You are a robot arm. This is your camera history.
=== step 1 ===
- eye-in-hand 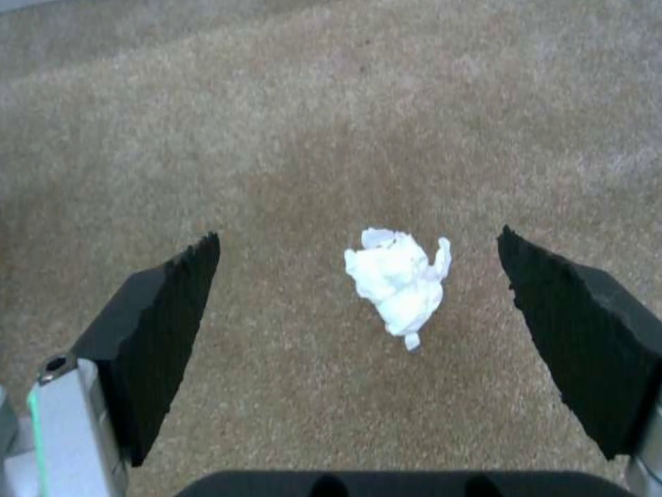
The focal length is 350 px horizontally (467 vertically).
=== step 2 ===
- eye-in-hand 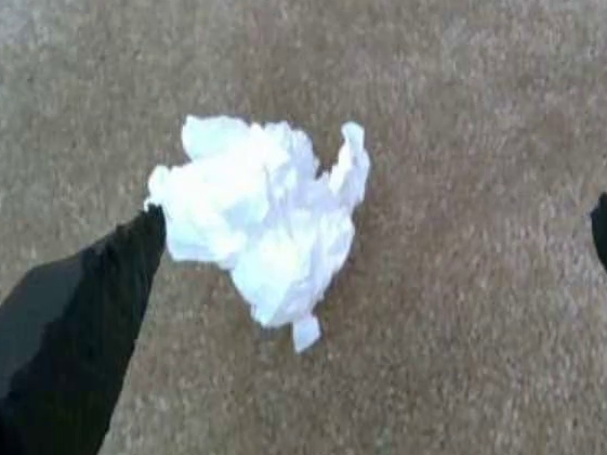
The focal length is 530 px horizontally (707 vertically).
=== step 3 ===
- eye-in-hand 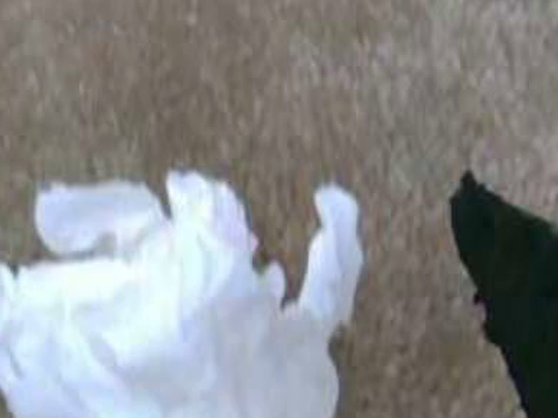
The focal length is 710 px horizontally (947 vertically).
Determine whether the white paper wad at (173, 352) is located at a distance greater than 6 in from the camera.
no
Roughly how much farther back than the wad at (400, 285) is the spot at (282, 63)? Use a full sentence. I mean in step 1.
The spot at (282, 63) sits deeper in the scene than the wad at (400, 285), by 6.1 in.
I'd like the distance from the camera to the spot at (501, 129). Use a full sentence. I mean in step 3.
From where the picture was taken, the spot at (501, 129) is about 7.7 in away.
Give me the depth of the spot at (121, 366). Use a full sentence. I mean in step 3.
The spot at (121, 366) sits 4.3 in from the camera.
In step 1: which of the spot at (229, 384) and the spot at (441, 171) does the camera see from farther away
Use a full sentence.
Of the spot at (229, 384) and the spot at (441, 171), the more remote from the camera is the spot at (441, 171).
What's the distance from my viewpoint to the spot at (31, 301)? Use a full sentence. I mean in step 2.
The camera sees the spot at (31, 301) at a depth of 3.5 in.
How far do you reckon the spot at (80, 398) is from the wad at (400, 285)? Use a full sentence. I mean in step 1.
Measured in 3D, the distance from the spot at (80, 398) to the wad at (400, 285) is 6.8 in.
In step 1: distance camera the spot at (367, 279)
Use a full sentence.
Looking through the camera, the spot at (367, 279) is about 8.3 in away.
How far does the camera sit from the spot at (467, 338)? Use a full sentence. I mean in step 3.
As far as I can tell, the spot at (467, 338) is 6.8 in from the camera.
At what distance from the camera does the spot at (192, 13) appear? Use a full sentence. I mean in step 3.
The depth of the spot at (192, 13) is 7.7 in.
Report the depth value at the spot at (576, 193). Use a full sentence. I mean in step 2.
The spot at (576, 193) lies at roughly 8.0 in from the camera.
